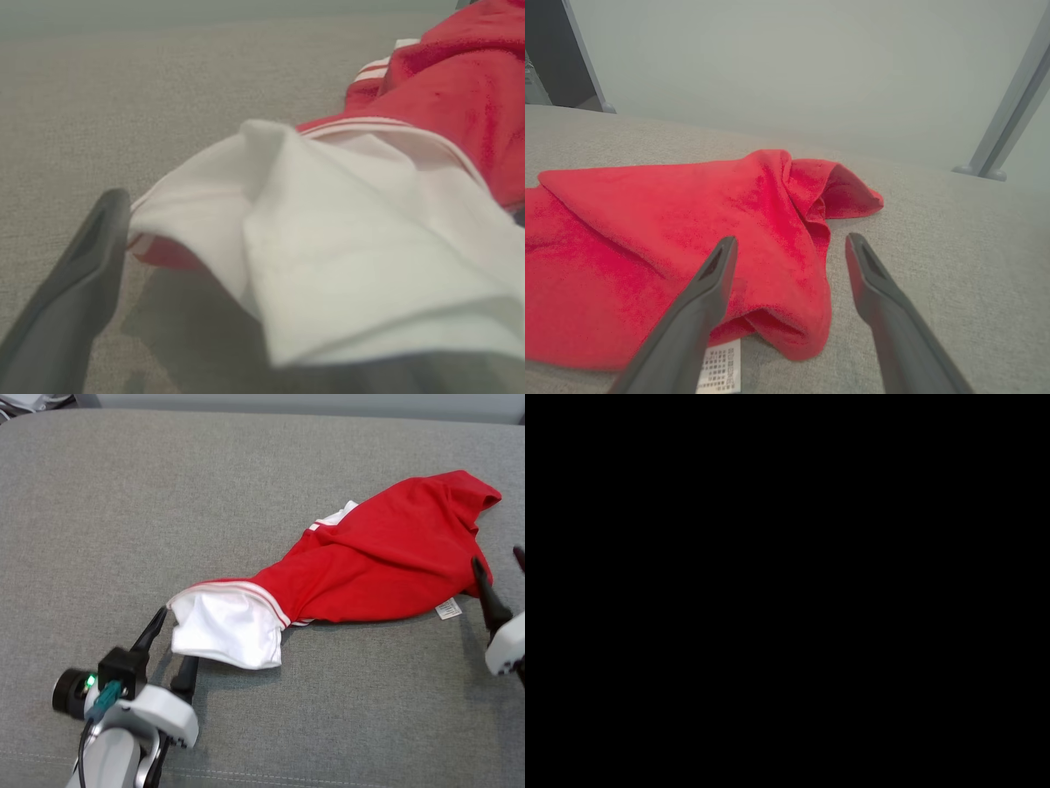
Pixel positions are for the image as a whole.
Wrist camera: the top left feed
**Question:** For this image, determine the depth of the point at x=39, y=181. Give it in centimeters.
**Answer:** 20.9 cm

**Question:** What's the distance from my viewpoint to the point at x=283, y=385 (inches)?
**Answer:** 6.1 in

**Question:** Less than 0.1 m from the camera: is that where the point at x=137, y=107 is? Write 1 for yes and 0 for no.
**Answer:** 0

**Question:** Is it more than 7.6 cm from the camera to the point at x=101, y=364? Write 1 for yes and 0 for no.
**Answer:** 1

